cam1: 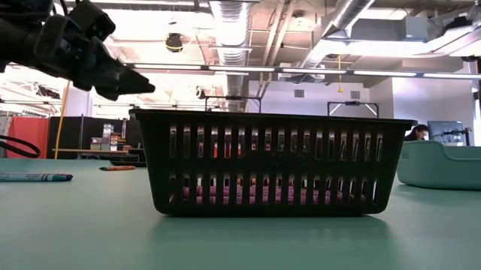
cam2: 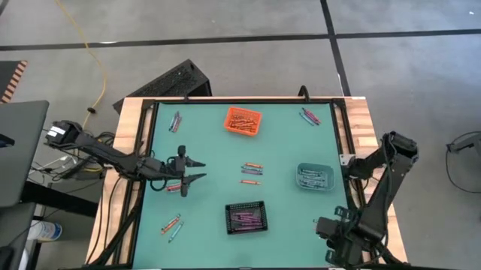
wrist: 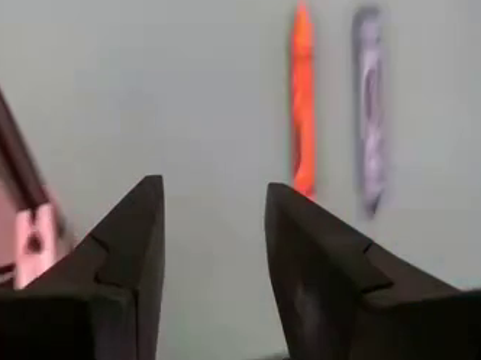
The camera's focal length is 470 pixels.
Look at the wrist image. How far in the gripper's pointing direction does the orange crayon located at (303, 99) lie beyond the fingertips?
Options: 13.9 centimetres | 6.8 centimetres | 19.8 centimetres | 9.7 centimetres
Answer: 9.7 centimetres
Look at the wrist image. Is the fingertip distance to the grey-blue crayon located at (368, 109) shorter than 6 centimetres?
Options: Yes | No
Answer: No
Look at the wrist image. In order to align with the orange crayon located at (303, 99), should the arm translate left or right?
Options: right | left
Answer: right
